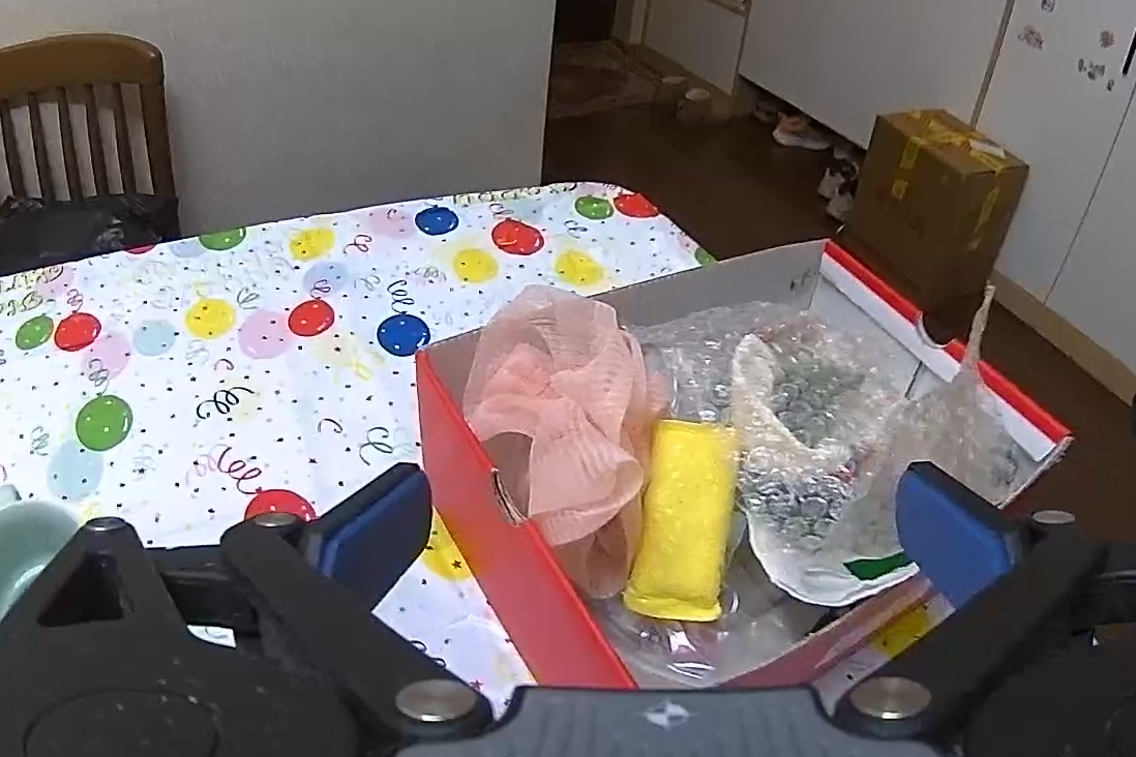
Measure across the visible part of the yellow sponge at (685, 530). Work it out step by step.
Actual size ≈ 9.1 cm
Endpoints: (669, 621), (705, 421)
Size in the image = √((705 - 669)² + (621 - 421)²) = 203 px
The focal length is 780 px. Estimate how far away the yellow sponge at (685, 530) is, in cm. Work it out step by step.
Distance from the camera = focal length × actual size / size in the image = 780 × 9.1 / 203 = 35.0 cm
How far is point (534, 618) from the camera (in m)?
0.310
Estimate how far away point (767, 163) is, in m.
2.612
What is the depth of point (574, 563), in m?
0.308
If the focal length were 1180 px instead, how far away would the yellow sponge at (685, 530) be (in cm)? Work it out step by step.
Distance from the camera = focal length × actual size / size in the image = 1180 × 9.1 / 203 = 52.9 cm
